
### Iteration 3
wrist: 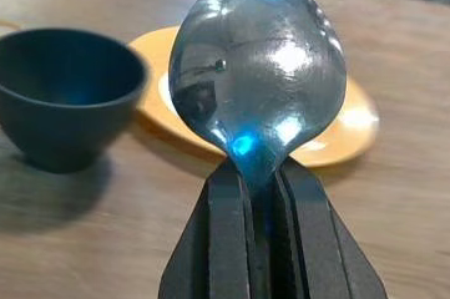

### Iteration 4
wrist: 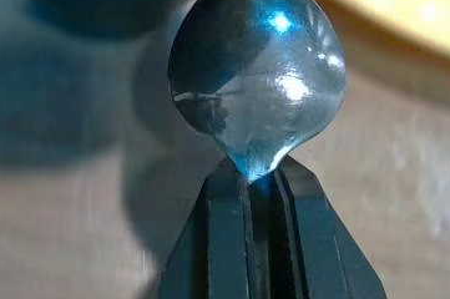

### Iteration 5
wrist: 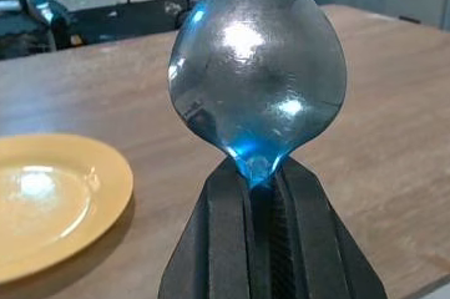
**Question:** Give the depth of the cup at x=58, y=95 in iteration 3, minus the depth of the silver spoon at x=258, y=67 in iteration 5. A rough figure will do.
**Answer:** 221 mm

